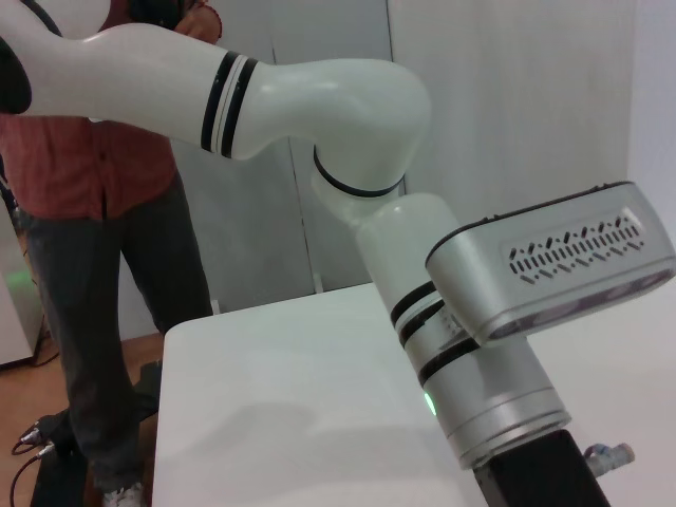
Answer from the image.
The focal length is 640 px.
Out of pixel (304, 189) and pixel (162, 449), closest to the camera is pixel (162, 449).
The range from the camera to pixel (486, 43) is 141.9 centimetres.
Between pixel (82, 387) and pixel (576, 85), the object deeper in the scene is pixel (82, 387).
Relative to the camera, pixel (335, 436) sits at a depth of 51.5 centimetres.
